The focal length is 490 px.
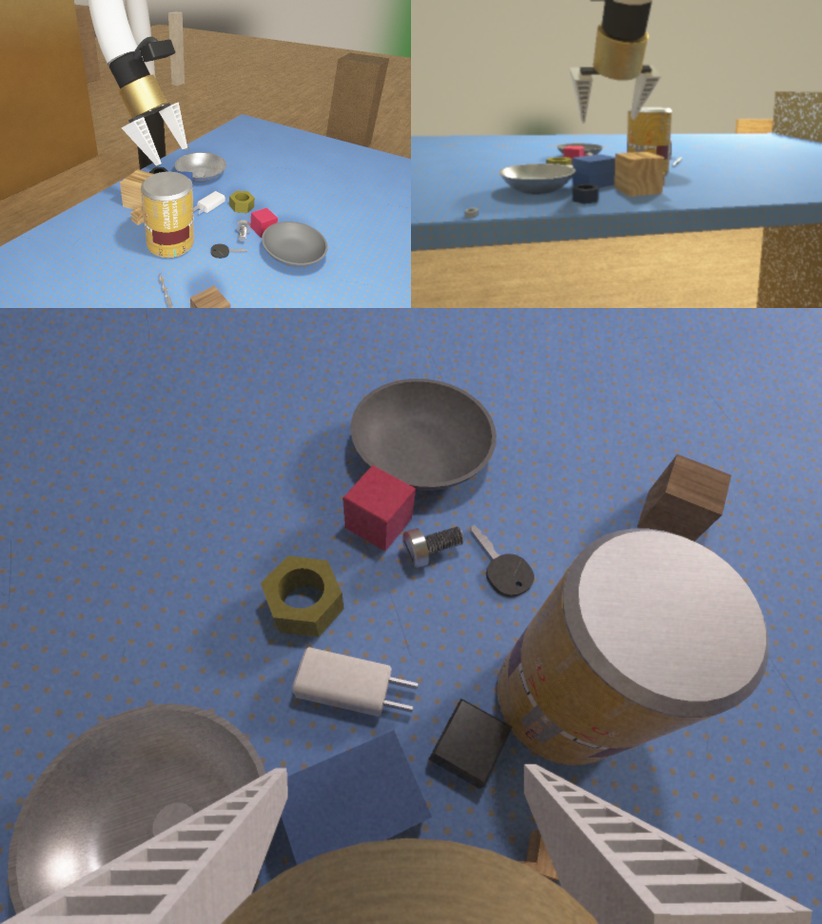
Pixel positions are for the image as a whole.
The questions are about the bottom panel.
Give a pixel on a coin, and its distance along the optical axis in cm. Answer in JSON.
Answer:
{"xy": [172, 817], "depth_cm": 22.4}

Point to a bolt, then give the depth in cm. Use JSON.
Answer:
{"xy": [428, 544], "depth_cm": 28.7}

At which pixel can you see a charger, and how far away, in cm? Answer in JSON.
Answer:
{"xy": [347, 682], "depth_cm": 24.8}

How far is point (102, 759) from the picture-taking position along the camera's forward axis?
0.735 ft

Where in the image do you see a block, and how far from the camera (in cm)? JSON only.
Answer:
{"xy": [352, 799], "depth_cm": 20.1}

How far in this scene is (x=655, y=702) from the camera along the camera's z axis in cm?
15.7

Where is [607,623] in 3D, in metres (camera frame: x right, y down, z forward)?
(0.067, 0.003, 0.166)

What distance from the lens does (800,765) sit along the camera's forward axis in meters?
0.26

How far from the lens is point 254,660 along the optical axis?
26.5cm

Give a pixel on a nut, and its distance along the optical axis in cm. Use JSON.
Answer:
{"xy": [297, 578], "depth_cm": 27.8}

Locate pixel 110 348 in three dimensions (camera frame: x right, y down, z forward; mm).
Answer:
(-222, -198, 361)

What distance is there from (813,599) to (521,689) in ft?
0.74

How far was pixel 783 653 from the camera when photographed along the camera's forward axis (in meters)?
0.29

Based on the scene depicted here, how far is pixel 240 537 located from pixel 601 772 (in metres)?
0.24

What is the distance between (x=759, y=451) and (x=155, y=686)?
437mm

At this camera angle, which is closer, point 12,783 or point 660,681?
point 660,681

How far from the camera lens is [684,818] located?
0.25 m

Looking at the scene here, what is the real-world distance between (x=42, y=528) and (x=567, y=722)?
314 mm

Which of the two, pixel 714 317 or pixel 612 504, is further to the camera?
pixel 714 317

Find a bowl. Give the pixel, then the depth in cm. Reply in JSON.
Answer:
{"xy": [121, 792], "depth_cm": 22.9}

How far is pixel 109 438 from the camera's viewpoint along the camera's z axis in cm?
32.4

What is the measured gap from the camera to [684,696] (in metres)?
0.16

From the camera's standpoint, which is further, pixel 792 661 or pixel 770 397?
pixel 770 397
